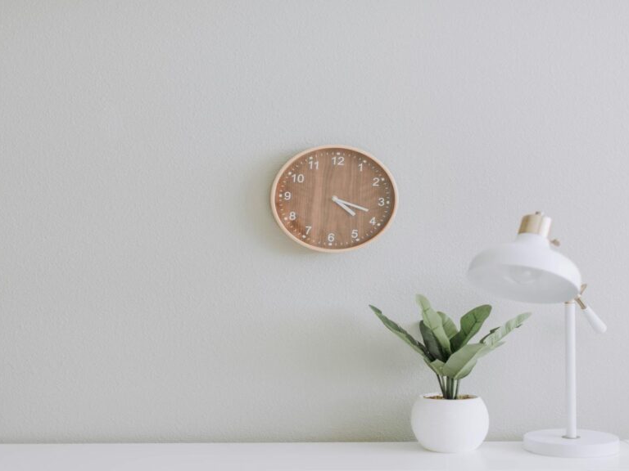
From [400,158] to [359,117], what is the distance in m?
0.14

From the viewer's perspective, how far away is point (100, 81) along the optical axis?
1.92 meters

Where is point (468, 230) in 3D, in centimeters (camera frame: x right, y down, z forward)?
(38, -1, 194)

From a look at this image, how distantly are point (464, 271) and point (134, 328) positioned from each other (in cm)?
82

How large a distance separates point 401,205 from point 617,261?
56cm

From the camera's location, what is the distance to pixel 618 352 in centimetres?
196

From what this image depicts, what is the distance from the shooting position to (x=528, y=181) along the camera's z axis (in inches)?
76.9

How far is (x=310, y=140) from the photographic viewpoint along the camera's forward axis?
1938mm

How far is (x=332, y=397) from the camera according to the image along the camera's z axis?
1923 millimetres

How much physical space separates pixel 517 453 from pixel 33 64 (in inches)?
58.0

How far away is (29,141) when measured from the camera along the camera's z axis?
1.91 meters

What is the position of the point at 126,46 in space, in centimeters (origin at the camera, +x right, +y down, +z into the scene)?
(-46, -47, 193)

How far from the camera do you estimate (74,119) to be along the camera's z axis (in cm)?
192

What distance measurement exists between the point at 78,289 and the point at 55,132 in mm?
387

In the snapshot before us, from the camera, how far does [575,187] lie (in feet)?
6.43

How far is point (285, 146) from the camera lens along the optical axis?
194cm

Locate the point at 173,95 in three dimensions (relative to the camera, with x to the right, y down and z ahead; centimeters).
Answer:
(-35, -35, 193)

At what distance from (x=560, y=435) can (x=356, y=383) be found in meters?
0.49
